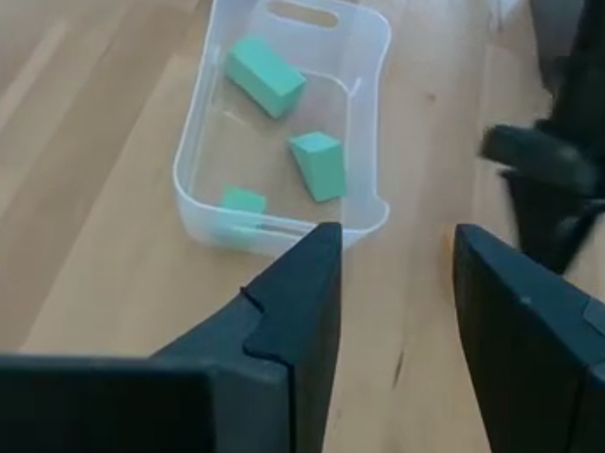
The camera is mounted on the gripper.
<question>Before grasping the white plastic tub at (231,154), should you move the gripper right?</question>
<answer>No</answer>
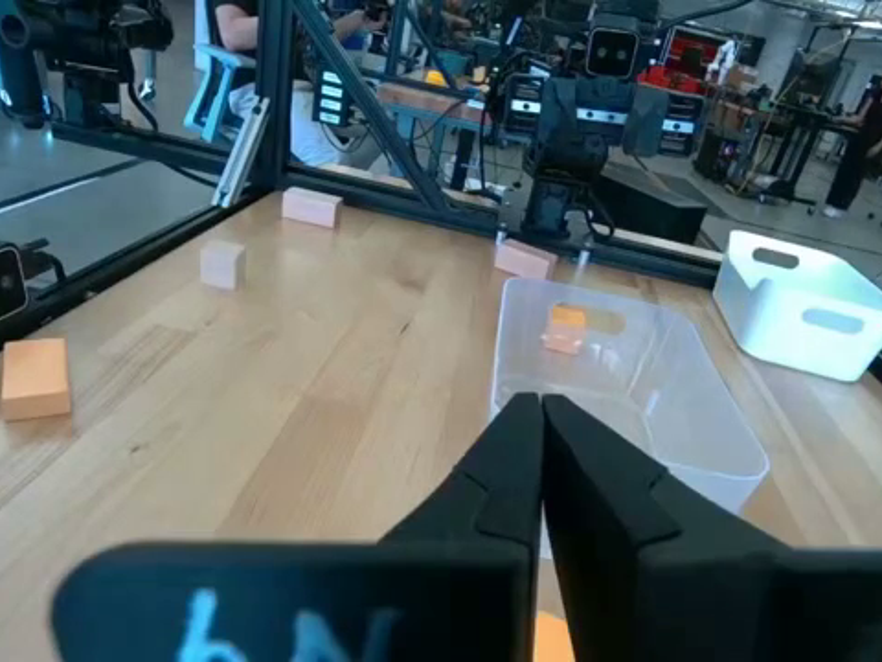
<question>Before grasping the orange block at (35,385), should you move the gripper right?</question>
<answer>No</answer>
